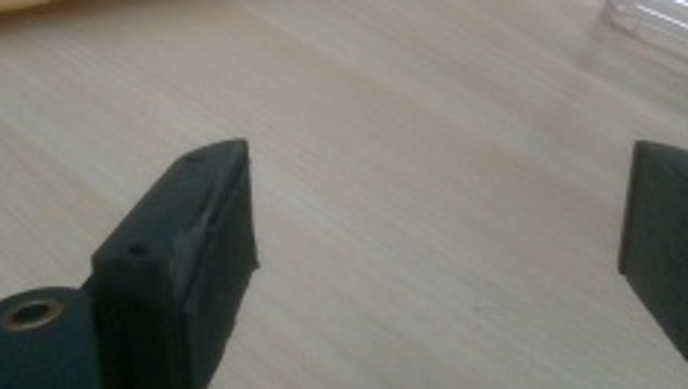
- lens-to-point [452, 1] distance: 22.0 centimeters
- which nearer point [411, 346] or point [171, 340]: point [171, 340]
- 3D distance between point [420, 232] and point [522, 92]: 5.9 centimeters
- farther from camera (point [177, 241] vs point [420, 232]): point [420, 232]
- point [522, 92] distance from viewpoint: 19.9 centimeters
- point [335, 329] to point [171, 340] dist: 10.2 centimeters
